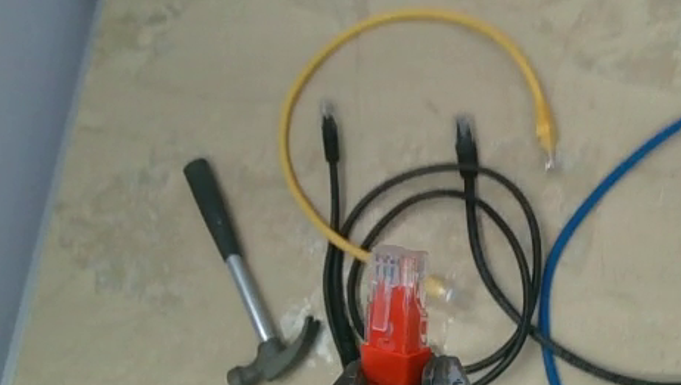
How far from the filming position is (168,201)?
476 mm

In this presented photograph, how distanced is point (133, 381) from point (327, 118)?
0.716 ft

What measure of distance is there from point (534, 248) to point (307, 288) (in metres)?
0.148

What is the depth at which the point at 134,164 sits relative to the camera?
49.7cm

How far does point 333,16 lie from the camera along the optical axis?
1.590 feet

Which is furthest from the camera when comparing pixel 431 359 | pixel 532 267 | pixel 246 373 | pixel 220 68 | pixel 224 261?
pixel 220 68

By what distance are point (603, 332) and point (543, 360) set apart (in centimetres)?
3.9

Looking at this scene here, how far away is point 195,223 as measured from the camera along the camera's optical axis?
46.1cm

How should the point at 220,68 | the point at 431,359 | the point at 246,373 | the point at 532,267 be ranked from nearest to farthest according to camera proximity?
the point at 431,359
the point at 532,267
the point at 246,373
the point at 220,68

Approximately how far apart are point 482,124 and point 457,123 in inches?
0.66

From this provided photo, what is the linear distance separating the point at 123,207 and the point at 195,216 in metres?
0.060

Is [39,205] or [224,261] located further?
[39,205]

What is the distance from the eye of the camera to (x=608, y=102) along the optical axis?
39.0 centimetres

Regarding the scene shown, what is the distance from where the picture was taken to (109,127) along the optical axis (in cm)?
51.8

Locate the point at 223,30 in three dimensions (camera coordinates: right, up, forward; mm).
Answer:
(-86, 121, 514)

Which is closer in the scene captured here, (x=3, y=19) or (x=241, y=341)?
(x=241, y=341)

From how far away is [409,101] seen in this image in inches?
17.26

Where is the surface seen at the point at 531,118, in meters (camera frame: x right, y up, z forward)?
(0.124, 0.048, 0.404)

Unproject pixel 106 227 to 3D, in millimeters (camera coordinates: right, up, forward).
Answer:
(-166, -27, 486)

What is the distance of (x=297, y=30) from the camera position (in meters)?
0.491

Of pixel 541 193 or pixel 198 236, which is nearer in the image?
pixel 541 193

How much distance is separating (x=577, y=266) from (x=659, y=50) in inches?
5.98

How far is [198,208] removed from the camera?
464mm
